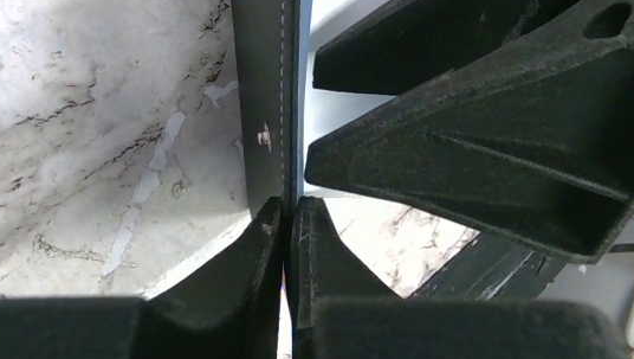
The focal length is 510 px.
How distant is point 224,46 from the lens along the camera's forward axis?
0.19 m

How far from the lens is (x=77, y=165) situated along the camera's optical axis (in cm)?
16.5

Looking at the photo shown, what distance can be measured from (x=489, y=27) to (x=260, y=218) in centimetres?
10.1

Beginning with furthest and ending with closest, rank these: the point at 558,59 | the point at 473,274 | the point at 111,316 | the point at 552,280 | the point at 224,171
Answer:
the point at 552,280, the point at 473,274, the point at 224,171, the point at 558,59, the point at 111,316

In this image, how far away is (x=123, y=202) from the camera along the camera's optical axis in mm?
179

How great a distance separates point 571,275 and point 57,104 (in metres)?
0.52

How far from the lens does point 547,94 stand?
11.7 centimetres

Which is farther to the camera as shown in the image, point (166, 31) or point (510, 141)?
point (166, 31)

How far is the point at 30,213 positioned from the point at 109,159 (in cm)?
2.9

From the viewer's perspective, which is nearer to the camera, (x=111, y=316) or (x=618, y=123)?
(x=111, y=316)

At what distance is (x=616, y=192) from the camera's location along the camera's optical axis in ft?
0.40

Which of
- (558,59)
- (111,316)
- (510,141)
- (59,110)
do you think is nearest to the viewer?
(111,316)

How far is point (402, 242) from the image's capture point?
306mm

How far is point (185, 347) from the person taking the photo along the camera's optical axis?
0.04m

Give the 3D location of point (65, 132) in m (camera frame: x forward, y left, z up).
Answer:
(0.159, 0.079, 0.015)

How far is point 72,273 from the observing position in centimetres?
17.5

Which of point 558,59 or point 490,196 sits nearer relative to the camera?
point 558,59

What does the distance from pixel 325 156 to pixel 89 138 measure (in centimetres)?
8.1

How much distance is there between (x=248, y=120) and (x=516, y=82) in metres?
0.11

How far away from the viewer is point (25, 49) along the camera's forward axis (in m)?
0.14

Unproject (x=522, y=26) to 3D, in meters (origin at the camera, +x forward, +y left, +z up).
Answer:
(0.165, -0.068, 0.050)

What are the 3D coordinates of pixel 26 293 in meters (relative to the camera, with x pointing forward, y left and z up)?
(0.167, 0.094, -0.036)

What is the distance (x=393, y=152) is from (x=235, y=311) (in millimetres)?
74
